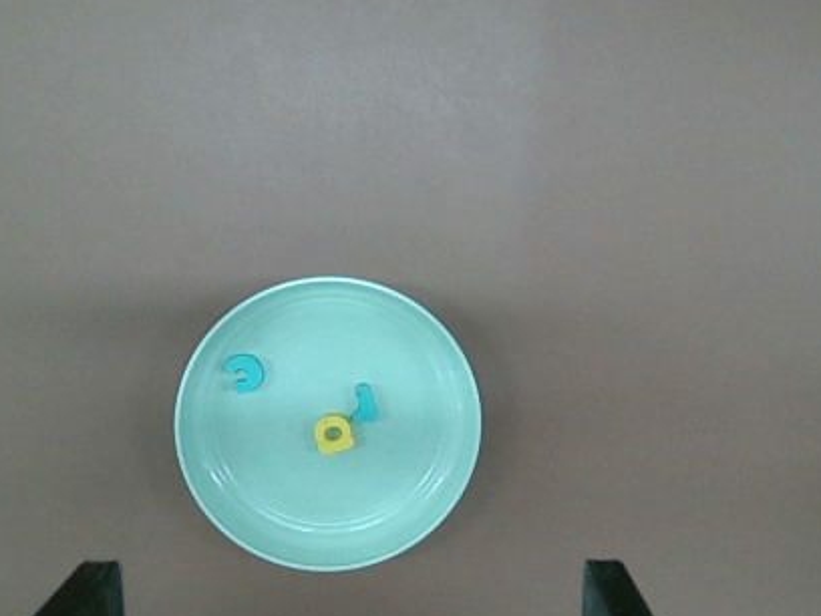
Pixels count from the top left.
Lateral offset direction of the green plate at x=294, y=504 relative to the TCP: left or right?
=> Looks like left.
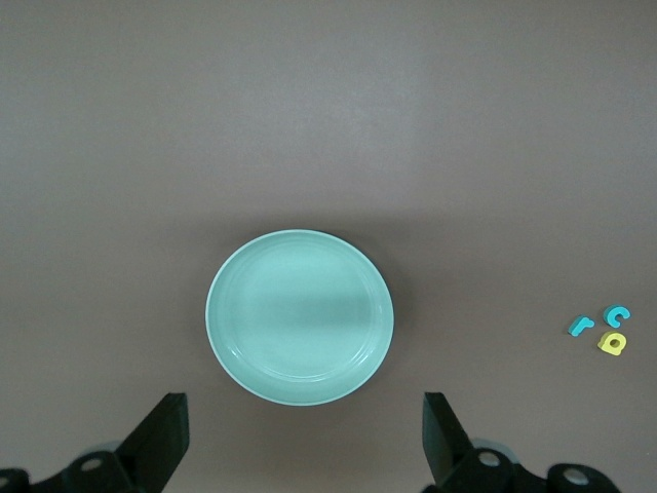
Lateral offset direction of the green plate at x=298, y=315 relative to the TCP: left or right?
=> Looks like left.
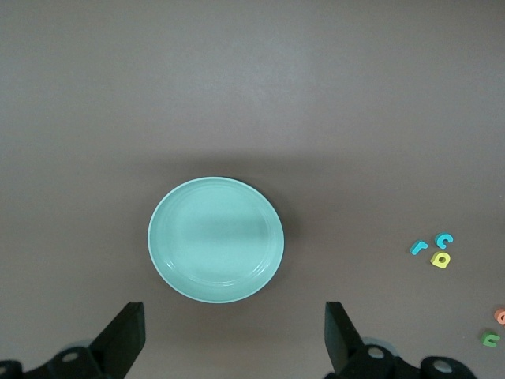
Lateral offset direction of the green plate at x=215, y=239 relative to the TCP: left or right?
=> Looks like left.
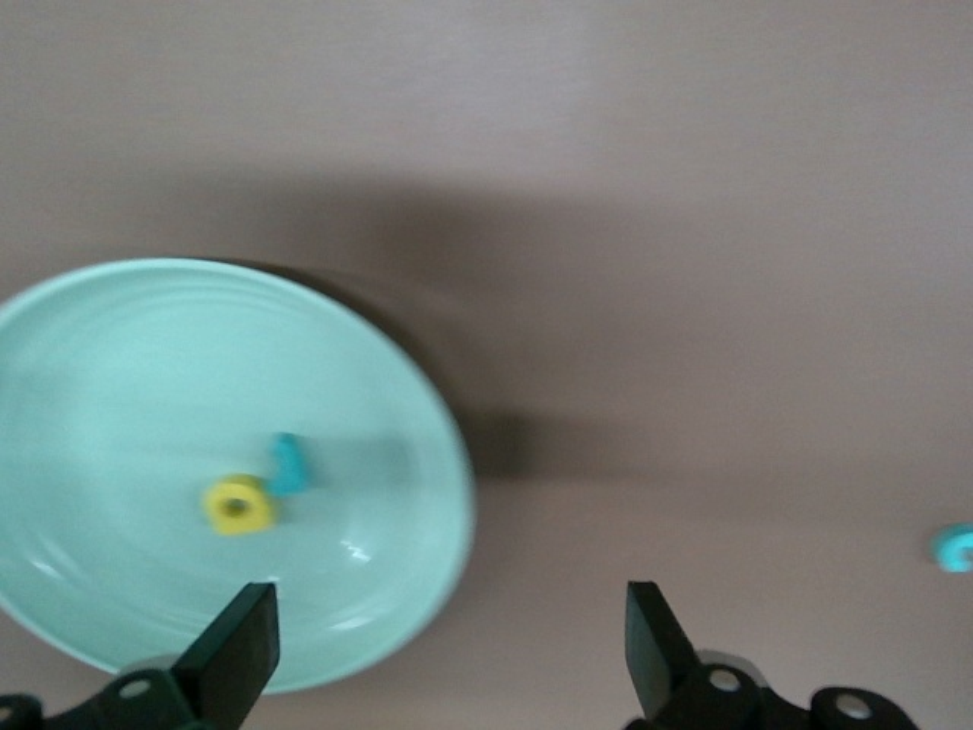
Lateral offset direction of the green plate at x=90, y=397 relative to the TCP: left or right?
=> Looks like left.
